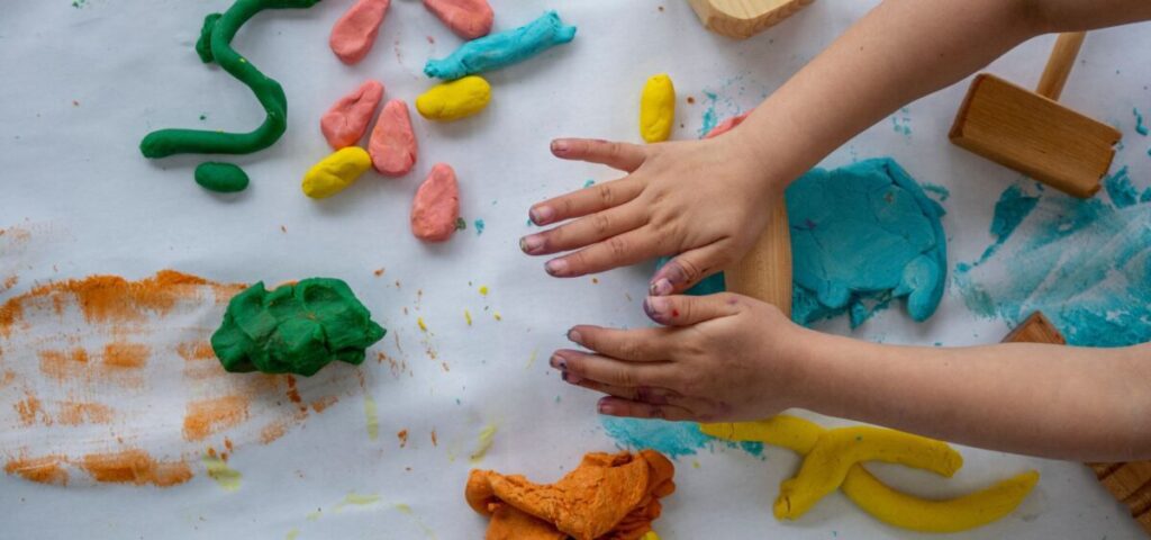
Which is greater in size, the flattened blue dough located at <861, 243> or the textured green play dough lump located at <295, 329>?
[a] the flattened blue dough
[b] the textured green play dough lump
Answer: a
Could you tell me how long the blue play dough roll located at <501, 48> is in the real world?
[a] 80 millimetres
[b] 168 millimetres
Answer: a
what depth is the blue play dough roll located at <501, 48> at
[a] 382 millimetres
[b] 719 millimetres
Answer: b
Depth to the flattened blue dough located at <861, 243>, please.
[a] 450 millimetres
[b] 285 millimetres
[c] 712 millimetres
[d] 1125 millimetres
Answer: c
